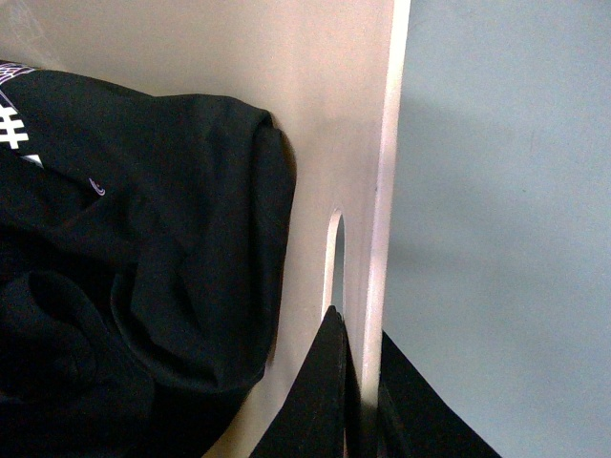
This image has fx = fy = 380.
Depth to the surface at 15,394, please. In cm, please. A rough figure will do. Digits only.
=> 21
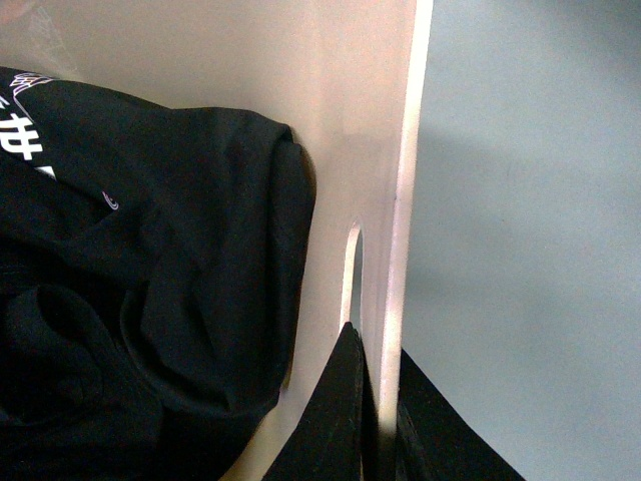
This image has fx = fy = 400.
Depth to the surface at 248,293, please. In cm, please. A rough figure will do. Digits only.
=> 20
